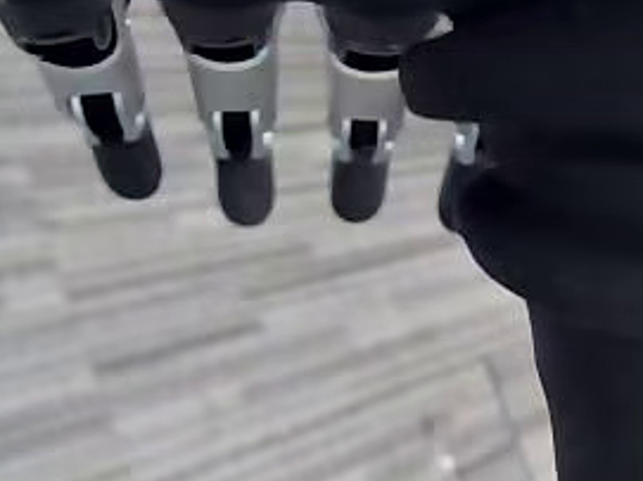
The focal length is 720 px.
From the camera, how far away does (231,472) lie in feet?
2.138

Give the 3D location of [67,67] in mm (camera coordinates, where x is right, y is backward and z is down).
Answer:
(-50, -147, -33)

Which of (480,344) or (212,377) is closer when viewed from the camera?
(212,377)

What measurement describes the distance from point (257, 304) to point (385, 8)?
0.648 meters

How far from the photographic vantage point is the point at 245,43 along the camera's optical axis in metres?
0.153

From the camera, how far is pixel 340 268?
81.1 centimetres

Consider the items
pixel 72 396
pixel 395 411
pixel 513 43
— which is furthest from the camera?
pixel 395 411

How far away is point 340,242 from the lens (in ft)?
2.708

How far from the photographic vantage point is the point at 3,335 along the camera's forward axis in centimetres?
59.2

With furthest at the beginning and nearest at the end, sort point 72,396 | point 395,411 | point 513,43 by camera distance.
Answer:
point 395,411 > point 72,396 > point 513,43

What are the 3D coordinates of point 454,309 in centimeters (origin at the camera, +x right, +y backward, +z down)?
(16.4, -88.7, 8.7)

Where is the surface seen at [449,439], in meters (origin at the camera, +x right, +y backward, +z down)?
(0.149, -0.809, 0.232)

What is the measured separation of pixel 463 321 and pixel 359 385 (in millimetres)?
191

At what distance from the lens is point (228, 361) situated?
27.33 inches

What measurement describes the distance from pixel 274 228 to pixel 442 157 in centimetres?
29.5

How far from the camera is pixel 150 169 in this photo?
20.0cm

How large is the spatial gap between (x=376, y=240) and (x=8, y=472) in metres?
0.479

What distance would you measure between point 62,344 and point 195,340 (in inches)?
4.94

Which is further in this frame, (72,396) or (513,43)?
(72,396)

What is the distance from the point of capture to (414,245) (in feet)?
2.917

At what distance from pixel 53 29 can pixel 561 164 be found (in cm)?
10.1

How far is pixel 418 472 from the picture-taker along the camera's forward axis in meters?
0.768

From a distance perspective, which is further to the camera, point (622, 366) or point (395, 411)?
point (395, 411)
